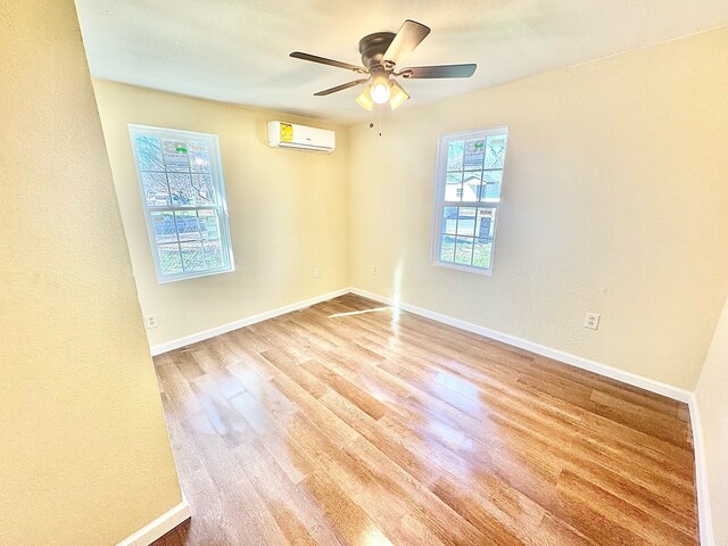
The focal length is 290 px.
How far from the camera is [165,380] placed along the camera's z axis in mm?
2303

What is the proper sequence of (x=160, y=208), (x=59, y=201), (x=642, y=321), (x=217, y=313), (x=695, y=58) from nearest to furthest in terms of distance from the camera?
(x=59, y=201) → (x=695, y=58) → (x=642, y=321) → (x=160, y=208) → (x=217, y=313)

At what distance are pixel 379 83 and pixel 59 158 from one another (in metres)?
1.49

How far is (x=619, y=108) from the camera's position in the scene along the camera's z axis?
1965mm

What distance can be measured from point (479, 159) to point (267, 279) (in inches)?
101

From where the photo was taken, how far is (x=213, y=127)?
2.74 metres

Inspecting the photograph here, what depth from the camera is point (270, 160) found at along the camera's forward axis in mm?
3164

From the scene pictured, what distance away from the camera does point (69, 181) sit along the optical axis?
87 cm

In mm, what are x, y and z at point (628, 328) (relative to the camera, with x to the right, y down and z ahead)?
(1949, 407, 2152)

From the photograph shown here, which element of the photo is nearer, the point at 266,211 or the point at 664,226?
the point at 664,226

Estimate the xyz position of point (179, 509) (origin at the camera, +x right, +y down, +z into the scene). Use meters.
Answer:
(-0.80, 1.03, 1.27)

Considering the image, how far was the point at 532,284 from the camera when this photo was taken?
2.55m

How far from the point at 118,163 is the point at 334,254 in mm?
2406

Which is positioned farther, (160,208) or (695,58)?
(160,208)

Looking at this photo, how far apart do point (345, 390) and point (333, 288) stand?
2126 millimetres

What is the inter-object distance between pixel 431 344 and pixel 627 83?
2.39 metres

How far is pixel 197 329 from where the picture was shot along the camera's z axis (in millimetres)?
2928

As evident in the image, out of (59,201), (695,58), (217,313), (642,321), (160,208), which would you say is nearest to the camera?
(59,201)

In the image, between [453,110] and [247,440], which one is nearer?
[247,440]

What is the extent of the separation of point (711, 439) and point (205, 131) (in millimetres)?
4028

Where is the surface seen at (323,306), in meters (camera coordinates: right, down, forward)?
(-0.53, 0.44, 3.82)

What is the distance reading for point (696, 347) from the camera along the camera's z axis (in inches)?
75.9

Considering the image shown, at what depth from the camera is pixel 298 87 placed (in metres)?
2.40
